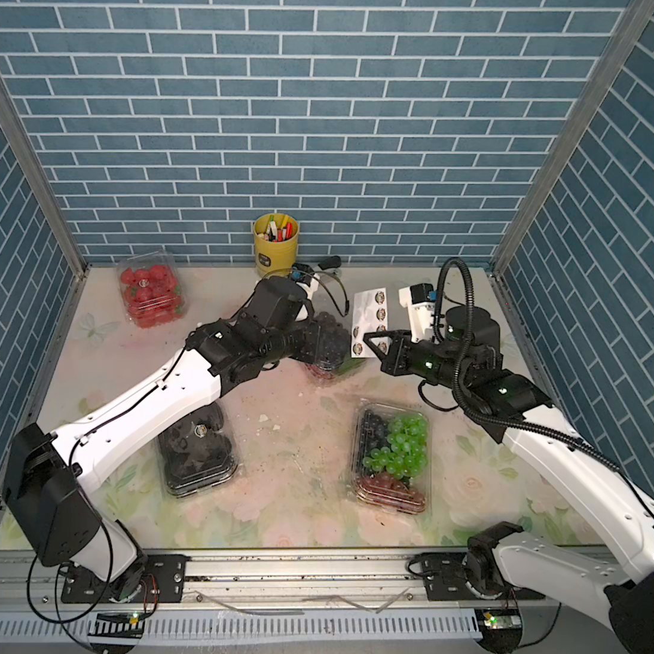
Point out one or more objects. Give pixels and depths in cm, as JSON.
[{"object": "aluminium front rail", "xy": [372, 575], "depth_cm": 76.8}]
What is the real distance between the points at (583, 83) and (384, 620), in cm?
107.7
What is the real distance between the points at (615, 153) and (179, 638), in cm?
117.5
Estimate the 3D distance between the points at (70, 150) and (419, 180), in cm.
82.0
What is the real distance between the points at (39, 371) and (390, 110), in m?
1.01
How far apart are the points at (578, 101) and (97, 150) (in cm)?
103.9
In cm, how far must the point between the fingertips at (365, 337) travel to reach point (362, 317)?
3.6
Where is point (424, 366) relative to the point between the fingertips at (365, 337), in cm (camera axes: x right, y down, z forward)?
6.4, 3.5, -11.4
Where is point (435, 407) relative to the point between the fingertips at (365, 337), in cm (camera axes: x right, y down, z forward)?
7.8, 9.5, -12.1
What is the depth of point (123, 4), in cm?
78.4
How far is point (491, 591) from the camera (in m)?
0.70
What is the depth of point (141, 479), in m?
0.86
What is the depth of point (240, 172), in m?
1.05
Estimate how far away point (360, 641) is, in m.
0.70
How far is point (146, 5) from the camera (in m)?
0.78
